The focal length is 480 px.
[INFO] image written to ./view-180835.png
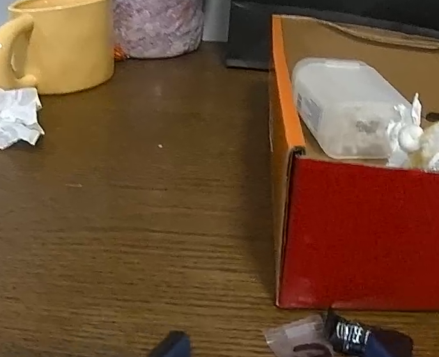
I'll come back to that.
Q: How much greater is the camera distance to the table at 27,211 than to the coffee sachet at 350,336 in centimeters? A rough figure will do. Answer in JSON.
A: {"result_cm": 8}
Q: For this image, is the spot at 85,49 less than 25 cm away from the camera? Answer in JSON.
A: {"result": false}
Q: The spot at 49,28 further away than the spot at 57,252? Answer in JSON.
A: {"result": true}
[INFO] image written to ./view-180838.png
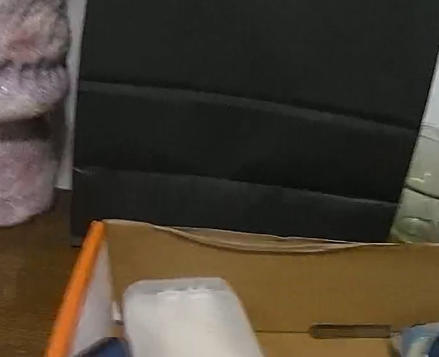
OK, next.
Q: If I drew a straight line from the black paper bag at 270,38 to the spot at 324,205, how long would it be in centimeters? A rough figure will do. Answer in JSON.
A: {"result_cm": 13}
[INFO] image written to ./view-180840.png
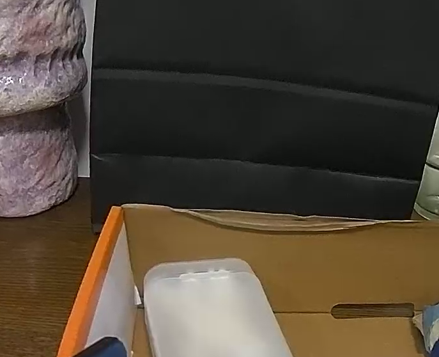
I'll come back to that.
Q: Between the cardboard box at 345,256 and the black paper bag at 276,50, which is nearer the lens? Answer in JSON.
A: {"result": "cardboard box"}
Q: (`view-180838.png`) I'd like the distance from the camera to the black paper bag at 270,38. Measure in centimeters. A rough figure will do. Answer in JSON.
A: {"result_cm": 32}
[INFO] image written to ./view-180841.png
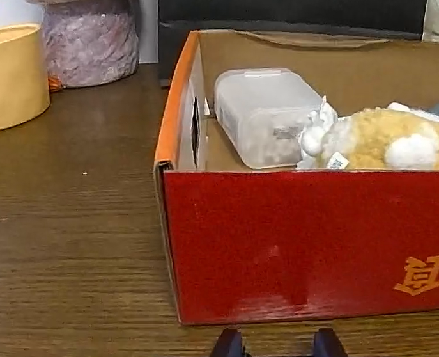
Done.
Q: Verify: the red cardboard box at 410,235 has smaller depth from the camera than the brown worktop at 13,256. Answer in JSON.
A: {"result": true}
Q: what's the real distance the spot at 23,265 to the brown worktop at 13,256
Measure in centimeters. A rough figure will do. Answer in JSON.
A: {"result_cm": 1}
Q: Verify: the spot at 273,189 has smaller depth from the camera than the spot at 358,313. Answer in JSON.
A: {"result": true}
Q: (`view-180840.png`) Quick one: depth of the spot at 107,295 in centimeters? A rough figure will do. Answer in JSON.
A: {"result_cm": 22}
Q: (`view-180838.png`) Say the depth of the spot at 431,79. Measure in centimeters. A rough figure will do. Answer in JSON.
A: {"result_cm": 32}
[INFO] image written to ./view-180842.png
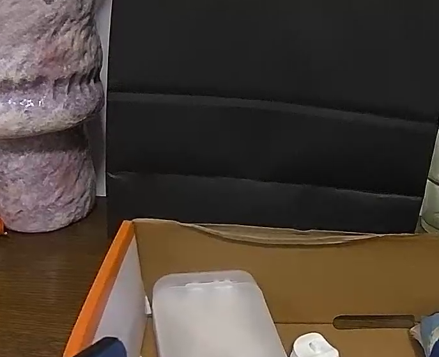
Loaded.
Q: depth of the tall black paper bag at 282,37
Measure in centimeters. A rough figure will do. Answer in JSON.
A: {"result_cm": 34}
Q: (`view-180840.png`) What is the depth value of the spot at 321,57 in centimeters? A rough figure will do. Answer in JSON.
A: {"result_cm": 32}
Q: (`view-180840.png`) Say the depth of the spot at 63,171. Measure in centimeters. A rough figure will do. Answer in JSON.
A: {"result_cm": 41}
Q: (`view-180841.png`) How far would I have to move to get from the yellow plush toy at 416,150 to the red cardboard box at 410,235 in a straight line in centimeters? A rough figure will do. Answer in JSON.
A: {"result_cm": 4}
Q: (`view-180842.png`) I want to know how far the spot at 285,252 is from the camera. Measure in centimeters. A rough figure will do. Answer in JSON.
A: {"result_cm": 29}
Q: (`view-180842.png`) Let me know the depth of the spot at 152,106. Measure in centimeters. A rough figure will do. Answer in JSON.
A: {"result_cm": 36}
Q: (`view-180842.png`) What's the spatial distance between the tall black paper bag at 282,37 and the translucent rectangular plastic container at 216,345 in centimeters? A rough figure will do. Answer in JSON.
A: {"result_cm": 22}
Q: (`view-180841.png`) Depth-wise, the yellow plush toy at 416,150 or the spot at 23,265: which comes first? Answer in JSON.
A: {"result": "yellow plush toy at 416,150"}
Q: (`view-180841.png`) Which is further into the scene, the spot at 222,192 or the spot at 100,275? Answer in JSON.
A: {"result": "spot at 100,275"}
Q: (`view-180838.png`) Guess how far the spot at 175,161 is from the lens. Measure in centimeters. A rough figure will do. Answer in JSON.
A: {"result_cm": 35}
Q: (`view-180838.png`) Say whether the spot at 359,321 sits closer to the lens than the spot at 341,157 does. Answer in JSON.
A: {"result": true}
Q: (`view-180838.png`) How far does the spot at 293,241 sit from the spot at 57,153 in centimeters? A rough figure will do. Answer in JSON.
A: {"result_cm": 26}
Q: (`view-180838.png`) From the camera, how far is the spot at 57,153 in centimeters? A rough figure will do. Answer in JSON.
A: {"result_cm": 43}
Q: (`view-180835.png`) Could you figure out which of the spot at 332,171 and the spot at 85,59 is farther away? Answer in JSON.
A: {"result": "spot at 85,59"}
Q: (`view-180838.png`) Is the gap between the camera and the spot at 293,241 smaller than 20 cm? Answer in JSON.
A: {"result": false}
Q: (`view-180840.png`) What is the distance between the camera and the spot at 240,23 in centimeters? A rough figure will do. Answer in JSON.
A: {"result_cm": 32}
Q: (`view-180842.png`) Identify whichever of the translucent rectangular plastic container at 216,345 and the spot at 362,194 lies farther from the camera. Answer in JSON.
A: {"result": "spot at 362,194"}
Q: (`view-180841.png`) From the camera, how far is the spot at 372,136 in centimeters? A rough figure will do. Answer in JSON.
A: {"result_cm": 19}
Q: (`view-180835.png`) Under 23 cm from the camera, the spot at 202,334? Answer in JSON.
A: {"result": true}
